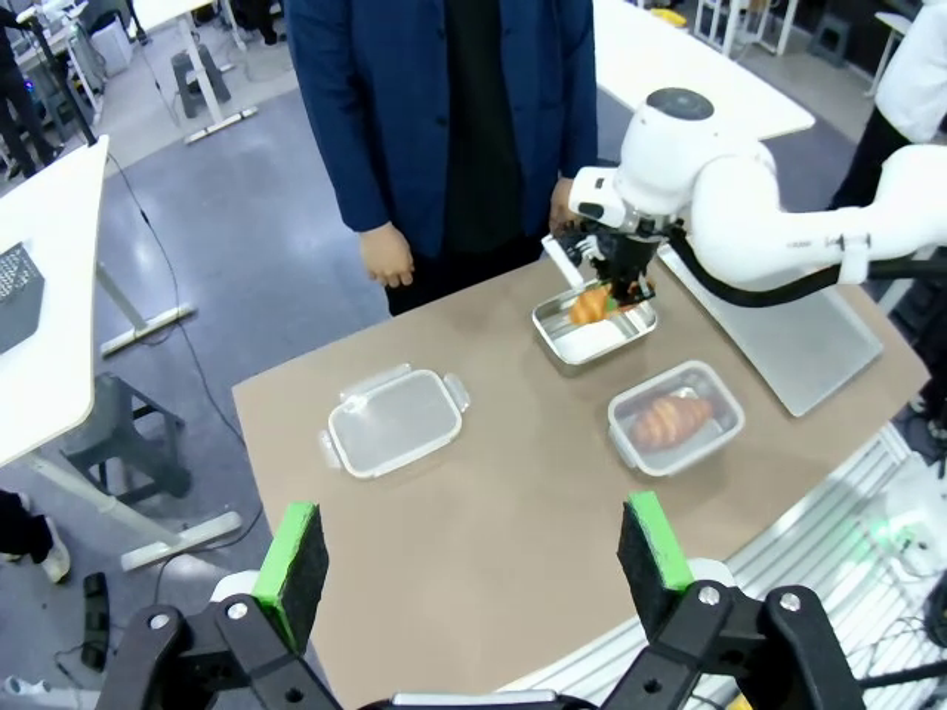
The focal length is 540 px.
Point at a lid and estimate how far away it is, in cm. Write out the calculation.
Pixel: (400, 414)
Opposite edges: (333, 449), (461, 385)
Size in the image = sqrt((461 - 333)^2 + (449 - 385)^2) = 143 px
Actual size ≈ 21.8 cm
Distance from the camera = focal length * actual size / size in the image = 540 * 21.8 / 143 = 82.3 cm
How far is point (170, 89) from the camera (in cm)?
335.6
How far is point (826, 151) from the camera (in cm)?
259.9
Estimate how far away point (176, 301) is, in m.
2.127
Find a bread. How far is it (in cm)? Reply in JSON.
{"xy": [672, 420], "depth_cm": 75.8}
